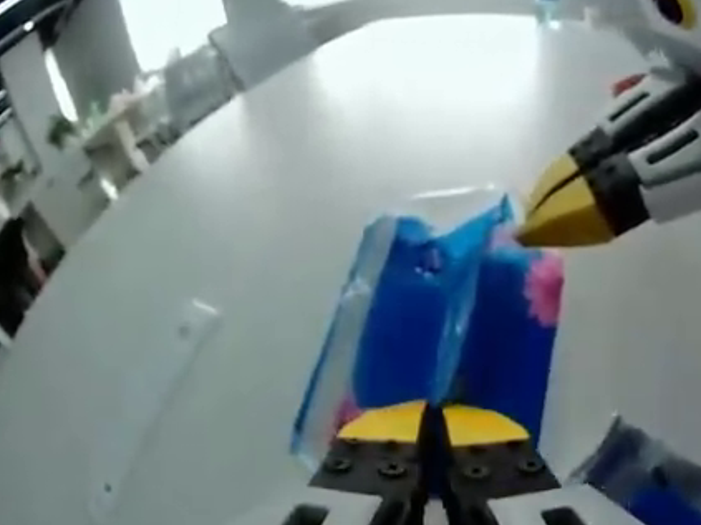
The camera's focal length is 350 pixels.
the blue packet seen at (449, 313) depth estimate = 14.1 cm
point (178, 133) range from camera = 196.0 cm
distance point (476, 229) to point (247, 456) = 23.3 cm
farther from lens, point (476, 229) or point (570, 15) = Point (570, 15)
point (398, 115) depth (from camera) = 55.9 cm
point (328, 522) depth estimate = 5.5 cm
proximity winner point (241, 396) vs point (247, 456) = Point (247, 456)
